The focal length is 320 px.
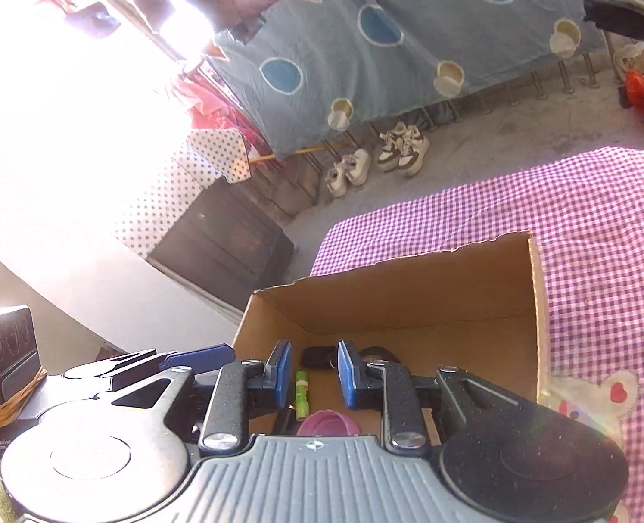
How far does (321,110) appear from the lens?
1449 millimetres

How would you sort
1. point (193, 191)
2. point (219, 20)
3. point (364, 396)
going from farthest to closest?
1. point (193, 191)
2. point (219, 20)
3. point (364, 396)

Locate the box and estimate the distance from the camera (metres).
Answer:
[404, 297], 0.283 metres

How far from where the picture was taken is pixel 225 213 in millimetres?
1215

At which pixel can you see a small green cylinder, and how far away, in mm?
(302, 393), 358 mm

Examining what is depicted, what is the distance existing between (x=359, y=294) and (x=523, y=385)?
17.5 centimetres

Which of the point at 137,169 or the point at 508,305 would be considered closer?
the point at 508,305

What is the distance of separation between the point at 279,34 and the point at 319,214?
35.54 inches

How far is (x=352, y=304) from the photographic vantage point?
32.3 cm

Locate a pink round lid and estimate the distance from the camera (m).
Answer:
(327, 424), 0.307 m

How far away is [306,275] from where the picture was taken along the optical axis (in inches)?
53.12

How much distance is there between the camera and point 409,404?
0.239 feet

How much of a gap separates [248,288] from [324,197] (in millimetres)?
665

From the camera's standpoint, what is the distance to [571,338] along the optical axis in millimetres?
211

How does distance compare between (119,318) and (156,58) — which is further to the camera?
(156,58)

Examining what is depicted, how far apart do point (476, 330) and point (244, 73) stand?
1569mm

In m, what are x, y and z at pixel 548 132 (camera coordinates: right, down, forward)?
(0.847, -0.489, 0.916)

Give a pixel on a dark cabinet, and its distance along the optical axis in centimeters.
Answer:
[223, 245], 120.1 centimeters

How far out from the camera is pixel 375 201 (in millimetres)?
1349

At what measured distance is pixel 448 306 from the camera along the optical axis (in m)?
0.274

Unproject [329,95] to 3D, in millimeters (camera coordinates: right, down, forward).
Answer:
(39, -776, 1371)
